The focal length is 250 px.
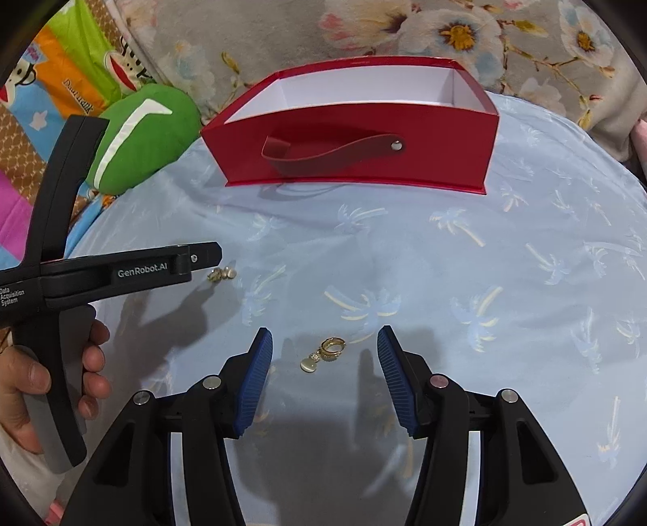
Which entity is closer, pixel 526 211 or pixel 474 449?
pixel 474 449

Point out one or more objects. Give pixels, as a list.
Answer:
- floral blanket (465, 32)

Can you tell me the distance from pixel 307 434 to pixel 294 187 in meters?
0.241

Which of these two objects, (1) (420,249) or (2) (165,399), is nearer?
(2) (165,399)

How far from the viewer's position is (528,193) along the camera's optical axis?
0.207 m

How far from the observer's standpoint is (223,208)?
0.270m

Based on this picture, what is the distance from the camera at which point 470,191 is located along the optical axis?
0.721ft

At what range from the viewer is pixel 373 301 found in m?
0.165

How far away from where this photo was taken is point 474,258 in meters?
0.170

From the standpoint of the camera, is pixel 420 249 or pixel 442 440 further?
pixel 420 249

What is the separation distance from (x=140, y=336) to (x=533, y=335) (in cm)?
31.5

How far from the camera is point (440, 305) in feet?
0.502

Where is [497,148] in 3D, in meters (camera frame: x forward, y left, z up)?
(0.269, -0.251, 0.181)

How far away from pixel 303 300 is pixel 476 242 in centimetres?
14.7

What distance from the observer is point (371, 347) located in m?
0.145

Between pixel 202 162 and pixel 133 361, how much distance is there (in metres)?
0.372

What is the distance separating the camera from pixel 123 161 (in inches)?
16.31

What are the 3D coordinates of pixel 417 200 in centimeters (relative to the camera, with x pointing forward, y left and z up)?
(22.3, -8.8, 6.8)
